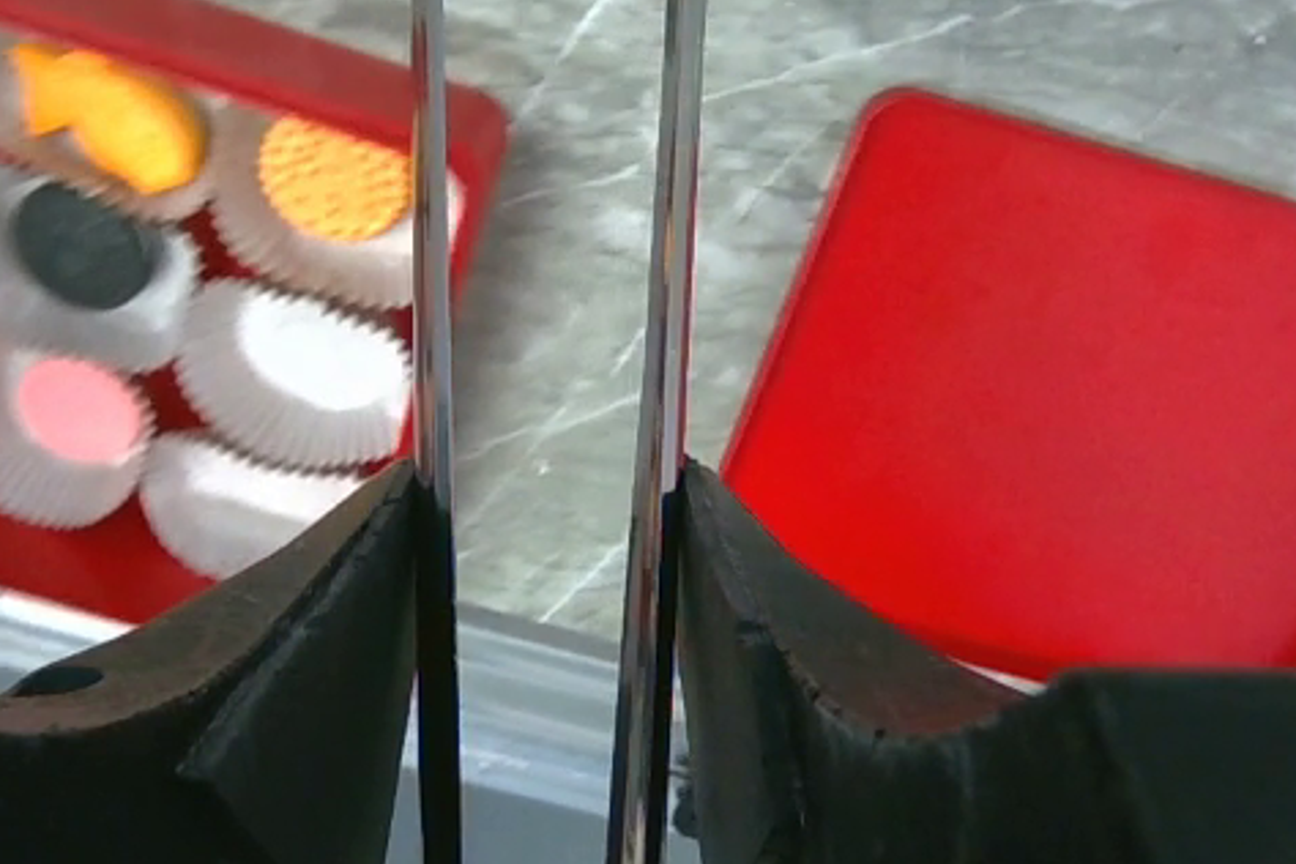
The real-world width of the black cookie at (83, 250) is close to 47 millimetres.
